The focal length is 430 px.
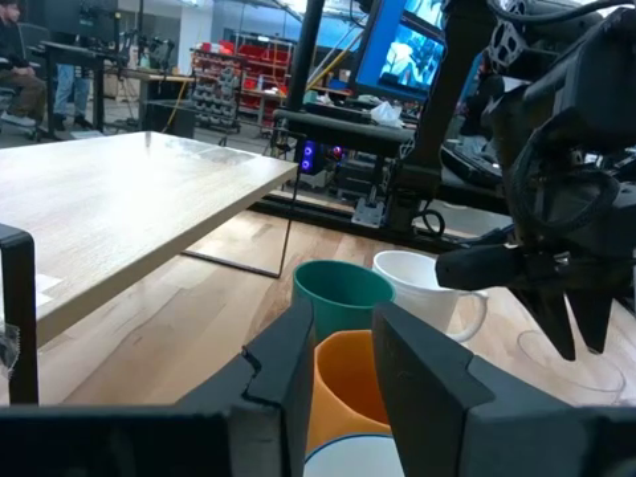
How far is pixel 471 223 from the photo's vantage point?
87.7 centimetres

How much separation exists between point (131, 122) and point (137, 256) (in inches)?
136.32

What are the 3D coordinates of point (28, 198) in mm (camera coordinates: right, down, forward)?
(-178, -25, 256)

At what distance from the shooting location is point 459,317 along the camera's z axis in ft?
1.77

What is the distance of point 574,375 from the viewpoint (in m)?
0.47

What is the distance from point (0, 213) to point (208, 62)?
3657 millimetres

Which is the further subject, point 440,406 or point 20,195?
point 20,195

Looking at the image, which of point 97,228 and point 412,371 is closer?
point 412,371

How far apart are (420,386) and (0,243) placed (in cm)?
13.3

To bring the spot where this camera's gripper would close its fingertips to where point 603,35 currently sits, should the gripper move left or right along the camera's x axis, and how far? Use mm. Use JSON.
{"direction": "right", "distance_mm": 147}

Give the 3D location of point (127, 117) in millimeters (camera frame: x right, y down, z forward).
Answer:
(-1509, -961, 3354)

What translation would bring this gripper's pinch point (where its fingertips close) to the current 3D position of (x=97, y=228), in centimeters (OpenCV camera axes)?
(-12.9, -2.6, 12.3)

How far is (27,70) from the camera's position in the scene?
3.10m

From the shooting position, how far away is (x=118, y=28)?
10.356 ft

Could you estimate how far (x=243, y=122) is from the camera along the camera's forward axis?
367.9 cm

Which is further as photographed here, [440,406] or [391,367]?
[391,367]

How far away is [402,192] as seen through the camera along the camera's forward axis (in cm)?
76.1

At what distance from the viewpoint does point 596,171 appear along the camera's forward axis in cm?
28.5

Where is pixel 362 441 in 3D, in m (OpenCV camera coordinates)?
(0.017, 0.081, 0.169)

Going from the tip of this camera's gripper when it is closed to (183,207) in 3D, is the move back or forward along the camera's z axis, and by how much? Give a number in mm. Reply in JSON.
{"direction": "forward", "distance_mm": 181}

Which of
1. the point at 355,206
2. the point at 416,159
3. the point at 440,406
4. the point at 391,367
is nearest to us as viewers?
the point at 440,406

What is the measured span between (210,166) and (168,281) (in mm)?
130

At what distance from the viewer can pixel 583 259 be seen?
0.974 feet

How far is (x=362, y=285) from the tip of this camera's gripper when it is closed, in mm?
250

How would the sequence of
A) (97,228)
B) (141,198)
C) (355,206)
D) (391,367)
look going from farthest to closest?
(355,206)
(141,198)
(97,228)
(391,367)

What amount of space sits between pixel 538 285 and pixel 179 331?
0.28 metres

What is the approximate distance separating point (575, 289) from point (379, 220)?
0.50 metres
